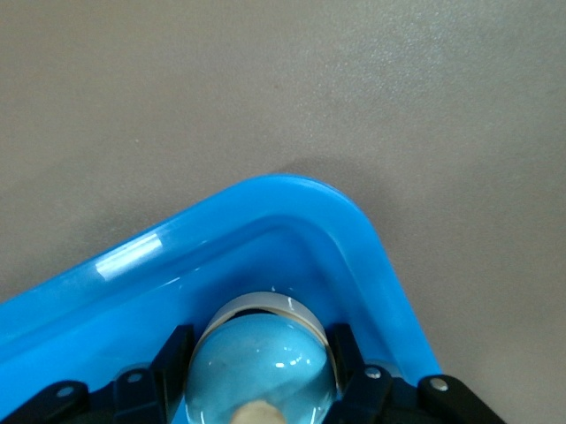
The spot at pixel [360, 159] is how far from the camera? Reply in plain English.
It's roughly 5.6 inches from the lens.

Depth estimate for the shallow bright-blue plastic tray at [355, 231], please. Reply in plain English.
Estimated at 4.5 inches.

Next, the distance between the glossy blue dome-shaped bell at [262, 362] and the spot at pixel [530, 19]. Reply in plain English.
About 6.5 inches.

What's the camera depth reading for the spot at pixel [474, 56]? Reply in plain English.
5.3 inches from the camera.

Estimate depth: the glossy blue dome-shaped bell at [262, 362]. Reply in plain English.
Close to 4.6 inches.

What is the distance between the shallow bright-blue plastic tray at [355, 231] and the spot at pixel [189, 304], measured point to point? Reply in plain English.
I'd say 3.1 inches.

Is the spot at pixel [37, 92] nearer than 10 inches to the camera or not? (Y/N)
Y.

